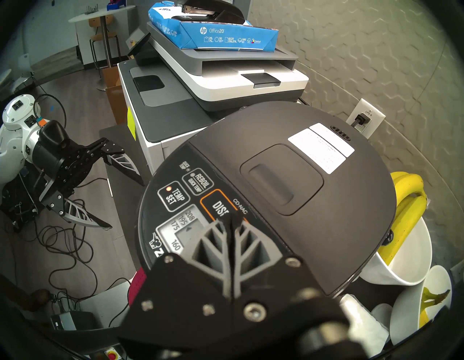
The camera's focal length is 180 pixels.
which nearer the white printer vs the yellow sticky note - The white printer
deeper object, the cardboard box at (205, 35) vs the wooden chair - The wooden chair
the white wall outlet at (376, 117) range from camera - 14.8 in
